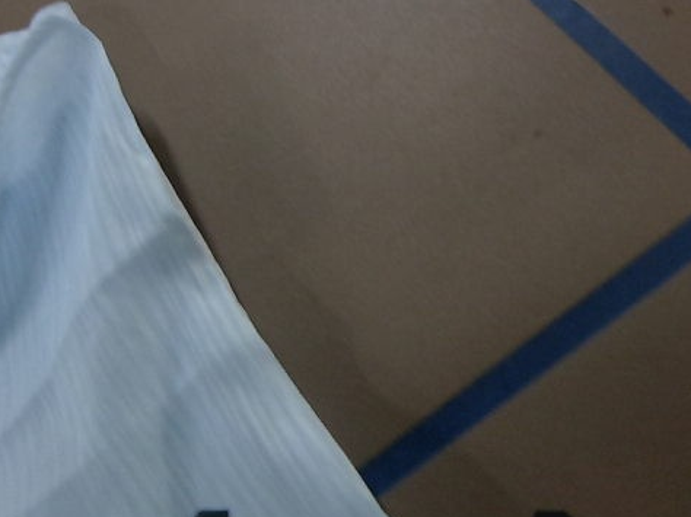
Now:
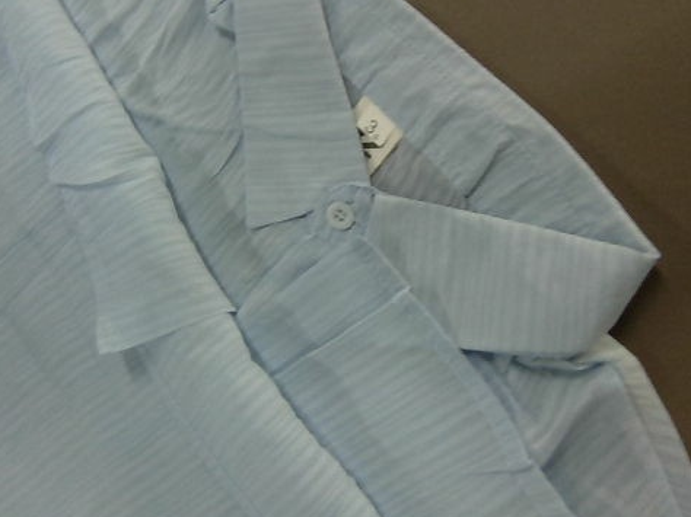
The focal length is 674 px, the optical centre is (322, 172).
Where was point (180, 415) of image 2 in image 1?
out of view
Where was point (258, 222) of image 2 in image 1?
out of view
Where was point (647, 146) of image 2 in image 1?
out of view
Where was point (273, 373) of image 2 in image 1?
out of view
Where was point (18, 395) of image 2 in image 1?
out of view
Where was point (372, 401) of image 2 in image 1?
out of view
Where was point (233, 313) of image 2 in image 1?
out of view
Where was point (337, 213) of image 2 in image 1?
out of view
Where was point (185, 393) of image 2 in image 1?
out of view
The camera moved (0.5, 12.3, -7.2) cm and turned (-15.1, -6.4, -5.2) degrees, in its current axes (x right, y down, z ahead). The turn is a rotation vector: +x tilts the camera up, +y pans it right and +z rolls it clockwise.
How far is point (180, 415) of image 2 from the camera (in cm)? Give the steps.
Same point in image 1: out of view, so can't triangulate
Depth ~ 30.5 cm
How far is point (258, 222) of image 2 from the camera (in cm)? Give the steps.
Same point in image 1: out of view, so can't triangulate
Depth ~ 29.7 cm
